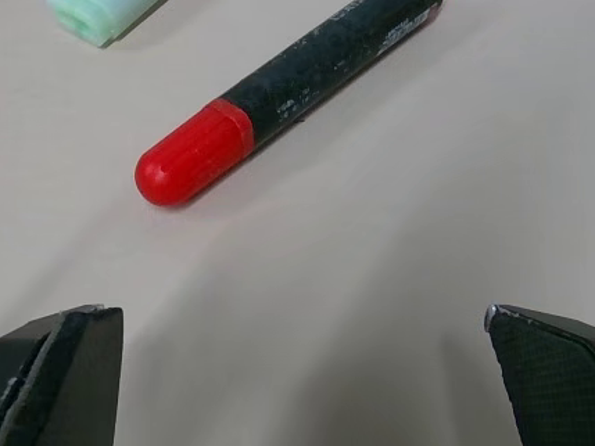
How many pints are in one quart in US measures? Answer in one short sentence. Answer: There are two pints in one quart.
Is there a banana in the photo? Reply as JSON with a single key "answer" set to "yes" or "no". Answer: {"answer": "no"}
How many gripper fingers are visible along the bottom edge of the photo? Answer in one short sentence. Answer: Two gripper fingers are visible.
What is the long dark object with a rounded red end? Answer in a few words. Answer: A marker pen
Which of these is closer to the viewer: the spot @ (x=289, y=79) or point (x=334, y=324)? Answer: Point (x=334, y=324)
